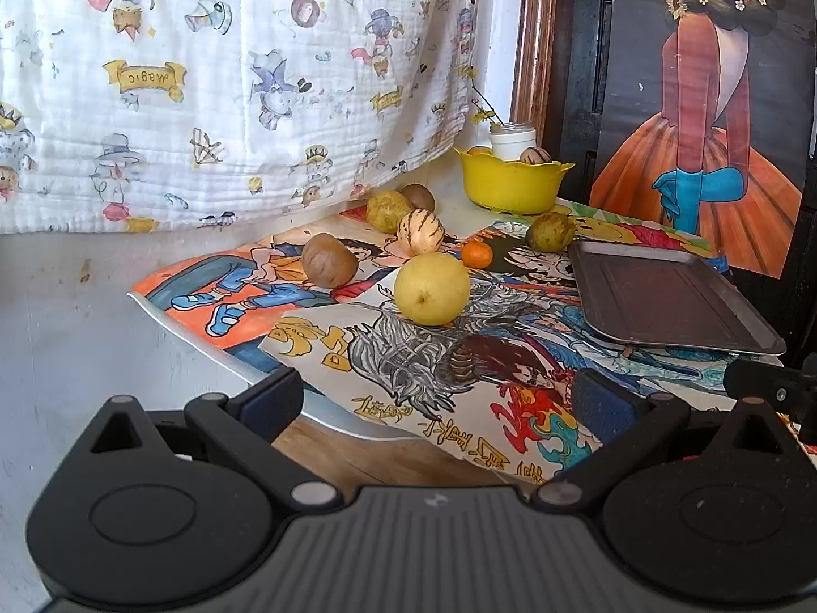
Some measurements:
If a robot cleared objects in order of distance from the camera, nearest first, would the white jar be cleared before the brown kiwi? no
Suppose the picture is shown in a mirror. Does the girl then appear on the left? yes
If a photographer sorted just the green mango and the girl into near and far layers, would the girl go in the background or the foreground? the background
If a wiper moved leftward across the whole photo, which would it pass later, the striped cream melon or the green mango? the striped cream melon
Is a rightward sweep from the image centre the one that risks meeting the bare metal tray at (672, 299)? yes
If a cord tied at the lens exactly reached the white jar, would it be too short for the brown kiwi? no
